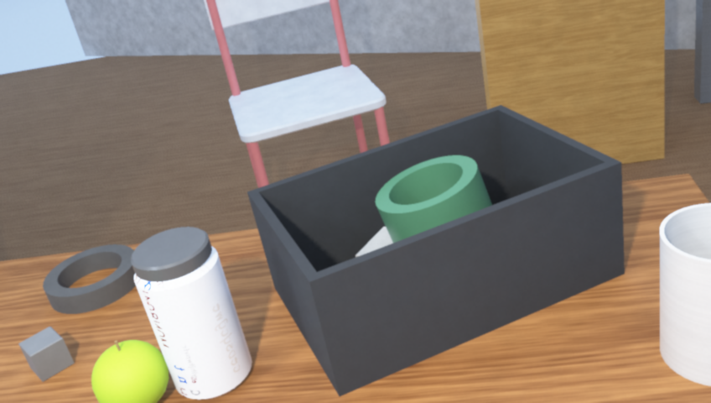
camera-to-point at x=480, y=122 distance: 0.82 meters
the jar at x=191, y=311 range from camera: 0.62 meters
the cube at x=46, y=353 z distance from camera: 0.73 meters
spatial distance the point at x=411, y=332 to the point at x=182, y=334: 0.20 meters
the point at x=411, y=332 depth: 0.64 meters
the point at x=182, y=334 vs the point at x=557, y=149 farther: The point at x=557, y=149
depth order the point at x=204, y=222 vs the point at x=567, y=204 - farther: The point at x=204, y=222
